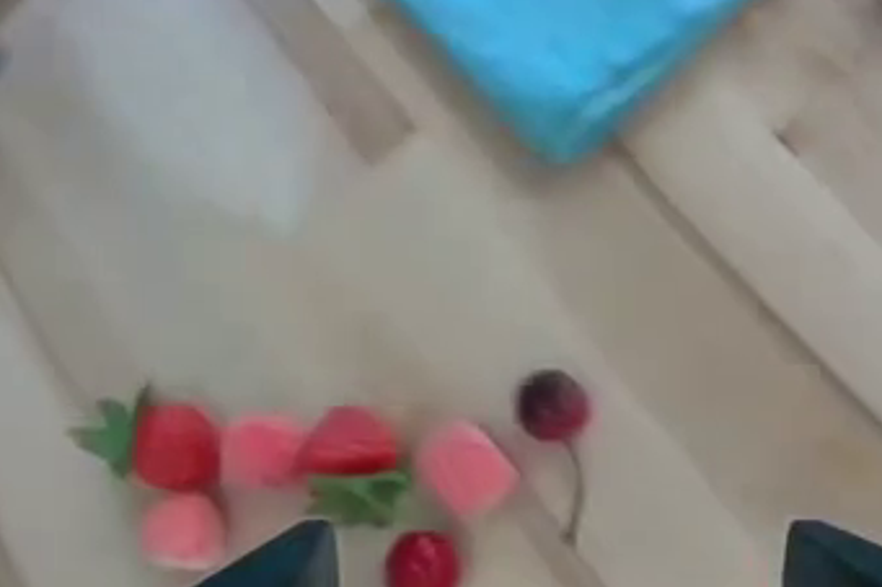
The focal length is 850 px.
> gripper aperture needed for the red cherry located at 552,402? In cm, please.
2.2 cm
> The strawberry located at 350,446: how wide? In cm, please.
2.9 cm
